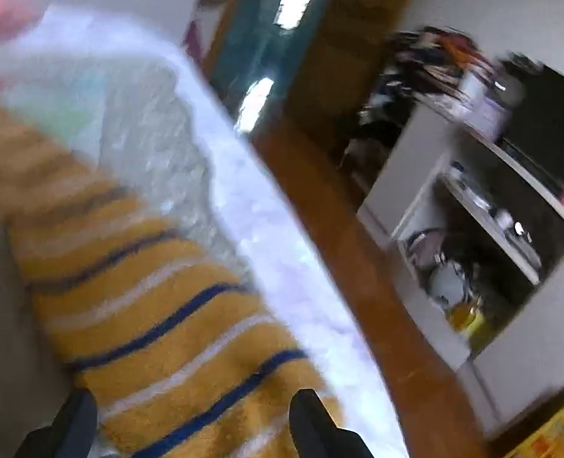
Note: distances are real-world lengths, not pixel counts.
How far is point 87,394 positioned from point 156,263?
0.224ft

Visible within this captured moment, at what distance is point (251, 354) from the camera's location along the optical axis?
131 mm

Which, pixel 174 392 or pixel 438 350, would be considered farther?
pixel 438 350

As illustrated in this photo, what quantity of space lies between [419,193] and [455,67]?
0.730 metres

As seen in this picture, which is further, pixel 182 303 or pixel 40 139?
pixel 40 139

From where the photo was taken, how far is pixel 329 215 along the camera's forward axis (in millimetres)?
1595

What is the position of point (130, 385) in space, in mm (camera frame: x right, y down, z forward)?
(-48, 51, 108)

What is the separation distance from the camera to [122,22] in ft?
2.948

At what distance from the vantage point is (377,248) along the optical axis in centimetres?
156.0

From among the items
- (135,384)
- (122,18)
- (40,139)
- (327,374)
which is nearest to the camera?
(135,384)

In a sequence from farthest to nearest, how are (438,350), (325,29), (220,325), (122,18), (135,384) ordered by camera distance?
(325,29) → (438,350) → (122,18) → (220,325) → (135,384)

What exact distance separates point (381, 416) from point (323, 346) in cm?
4.9

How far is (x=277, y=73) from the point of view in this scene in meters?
2.977

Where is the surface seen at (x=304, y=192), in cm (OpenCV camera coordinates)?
(10.4, -16.3, 168.2)

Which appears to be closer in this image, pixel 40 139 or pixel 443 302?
pixel 40 139

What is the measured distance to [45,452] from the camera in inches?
2.36

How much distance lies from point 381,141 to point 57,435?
2.055m

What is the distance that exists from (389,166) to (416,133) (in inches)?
7.38

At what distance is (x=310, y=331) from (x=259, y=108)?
262.1 centimetres

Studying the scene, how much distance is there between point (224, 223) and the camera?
23.4cm

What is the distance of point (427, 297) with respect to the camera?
1215 millimetres

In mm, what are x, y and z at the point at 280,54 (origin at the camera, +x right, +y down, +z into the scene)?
(54, -1447, 2898)

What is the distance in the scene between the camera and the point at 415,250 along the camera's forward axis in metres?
1.385
